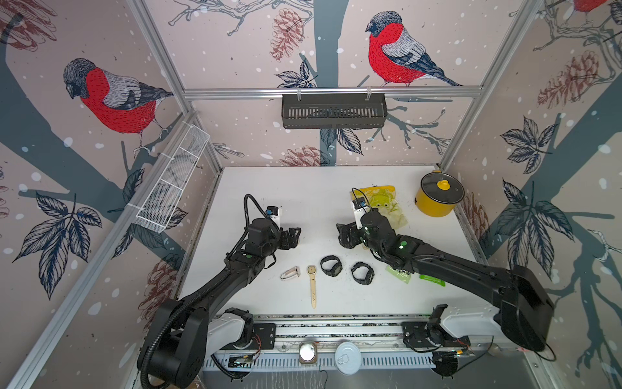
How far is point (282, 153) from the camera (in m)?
1.221
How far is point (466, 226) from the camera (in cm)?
106.6
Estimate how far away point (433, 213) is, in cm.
104.9
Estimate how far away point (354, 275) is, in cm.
87.4
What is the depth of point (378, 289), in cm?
84.9
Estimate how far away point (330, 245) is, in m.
0.952
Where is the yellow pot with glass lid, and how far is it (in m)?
(438, 194), 0.972 m
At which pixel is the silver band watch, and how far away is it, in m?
(293, 272), 0.879 m
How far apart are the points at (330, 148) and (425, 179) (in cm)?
47.1
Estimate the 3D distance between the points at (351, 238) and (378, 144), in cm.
62.5
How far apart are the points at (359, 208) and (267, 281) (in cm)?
44.8
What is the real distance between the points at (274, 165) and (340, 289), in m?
0.720
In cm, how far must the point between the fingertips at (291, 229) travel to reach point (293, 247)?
10.1
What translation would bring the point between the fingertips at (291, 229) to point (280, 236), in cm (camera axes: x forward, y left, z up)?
-10.1, 2.4, -0.3
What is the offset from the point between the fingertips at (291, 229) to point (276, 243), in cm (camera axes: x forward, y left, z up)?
-12.6, 3.4, -2.1
